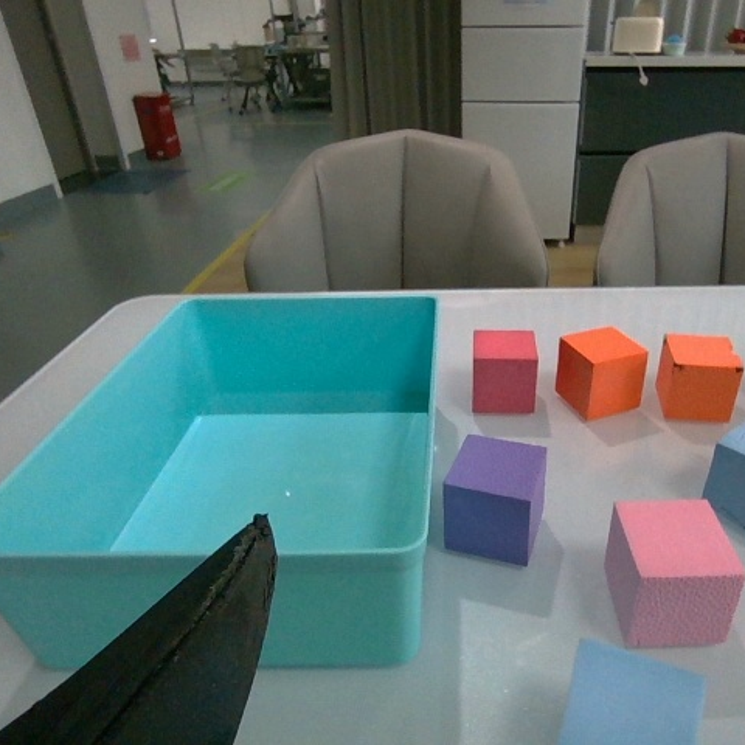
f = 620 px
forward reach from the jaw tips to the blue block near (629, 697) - 90mm
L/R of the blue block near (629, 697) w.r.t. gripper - right
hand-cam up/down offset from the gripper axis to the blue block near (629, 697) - down by 191mm
